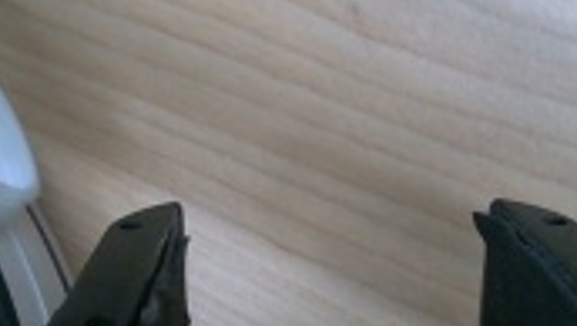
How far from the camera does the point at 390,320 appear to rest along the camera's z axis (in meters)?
0.144

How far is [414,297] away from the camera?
0.471ft

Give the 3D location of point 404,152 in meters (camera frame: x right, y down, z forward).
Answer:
(0.023, -0.002, 0.145)

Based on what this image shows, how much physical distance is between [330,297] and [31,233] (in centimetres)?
5.9

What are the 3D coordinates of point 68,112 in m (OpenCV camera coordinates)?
(-0.046, -0.010, 0.151)

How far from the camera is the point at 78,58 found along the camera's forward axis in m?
0.151

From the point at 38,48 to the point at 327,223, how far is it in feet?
0.229

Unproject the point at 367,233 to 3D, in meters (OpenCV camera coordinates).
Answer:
(0.016, 0.014, 0.145)

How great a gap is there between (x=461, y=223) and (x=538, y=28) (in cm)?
4.0

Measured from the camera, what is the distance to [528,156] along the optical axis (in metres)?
0.142

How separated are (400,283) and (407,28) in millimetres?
50

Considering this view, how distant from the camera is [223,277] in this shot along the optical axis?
14.7cm

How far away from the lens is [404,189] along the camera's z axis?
0.144 m

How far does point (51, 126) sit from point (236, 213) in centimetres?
4.3

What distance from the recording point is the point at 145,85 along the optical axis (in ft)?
0.491

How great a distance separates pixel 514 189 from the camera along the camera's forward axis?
0.142m

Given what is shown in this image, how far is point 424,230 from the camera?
14.4cm

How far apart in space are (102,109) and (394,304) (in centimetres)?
7.1
